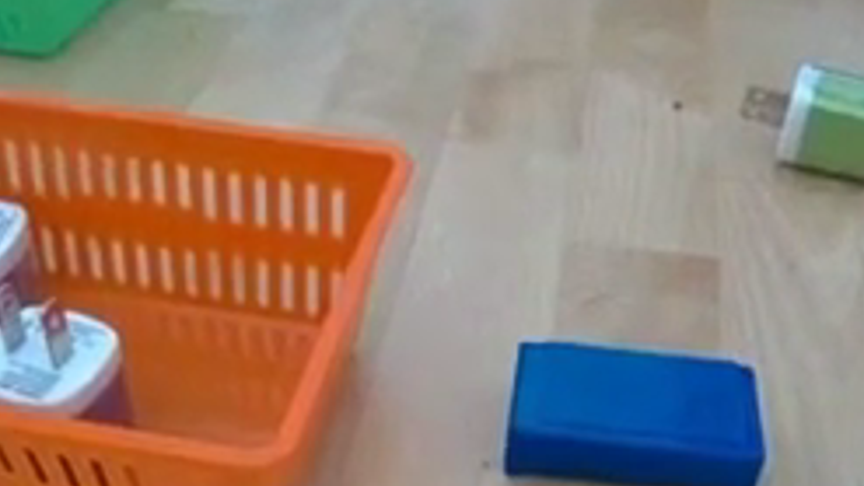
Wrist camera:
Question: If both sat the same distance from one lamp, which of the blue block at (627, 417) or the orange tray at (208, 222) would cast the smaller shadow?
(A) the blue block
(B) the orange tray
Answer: (A)

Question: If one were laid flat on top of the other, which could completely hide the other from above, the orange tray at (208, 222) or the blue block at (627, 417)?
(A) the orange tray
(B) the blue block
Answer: (A)

